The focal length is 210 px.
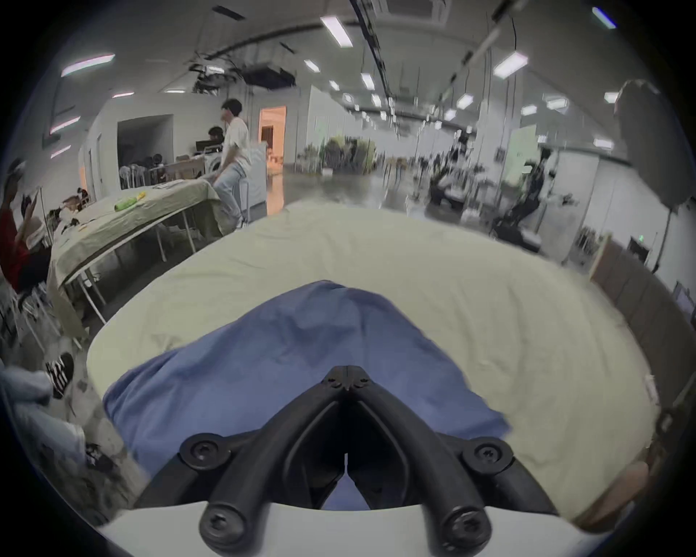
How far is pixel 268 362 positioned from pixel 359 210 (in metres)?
0.82

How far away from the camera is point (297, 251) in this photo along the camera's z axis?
1.720 feet

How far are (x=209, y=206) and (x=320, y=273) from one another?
4.249 feet

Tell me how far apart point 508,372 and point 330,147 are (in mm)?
7066

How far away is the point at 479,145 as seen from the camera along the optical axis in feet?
13.71

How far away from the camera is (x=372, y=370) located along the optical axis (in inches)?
9.33

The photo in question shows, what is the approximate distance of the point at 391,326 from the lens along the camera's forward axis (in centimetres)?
30.7

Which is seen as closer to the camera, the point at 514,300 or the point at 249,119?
the point at 514,300

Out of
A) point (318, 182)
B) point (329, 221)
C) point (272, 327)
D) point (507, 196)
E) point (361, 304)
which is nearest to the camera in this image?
point (272, 327)

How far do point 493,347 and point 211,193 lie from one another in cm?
165.0

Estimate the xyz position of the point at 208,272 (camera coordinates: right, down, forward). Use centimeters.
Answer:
(-32.4, -1.7, 40.8)

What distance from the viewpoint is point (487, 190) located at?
3148 mm

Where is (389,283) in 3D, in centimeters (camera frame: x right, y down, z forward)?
(9.0, 0.9, 44.3)

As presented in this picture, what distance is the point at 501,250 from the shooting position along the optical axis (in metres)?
0.77

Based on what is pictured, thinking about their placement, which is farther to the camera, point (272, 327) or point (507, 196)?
point (507, 196)

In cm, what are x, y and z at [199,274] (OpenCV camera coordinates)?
(-34.5, -1.2, 39.9)

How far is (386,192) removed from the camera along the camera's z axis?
13.320 ft

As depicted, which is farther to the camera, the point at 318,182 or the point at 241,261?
the point at 318,182

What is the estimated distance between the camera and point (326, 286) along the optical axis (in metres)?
0.35

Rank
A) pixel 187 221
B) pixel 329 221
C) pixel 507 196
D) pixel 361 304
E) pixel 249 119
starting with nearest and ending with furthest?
pixel 361 304
pixel 329 221
pixel 187 221
pixel 507 196
pixel 249 119

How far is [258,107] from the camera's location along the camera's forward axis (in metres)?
5.20

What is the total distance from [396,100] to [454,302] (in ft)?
27.01

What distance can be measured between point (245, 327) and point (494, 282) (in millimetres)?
626
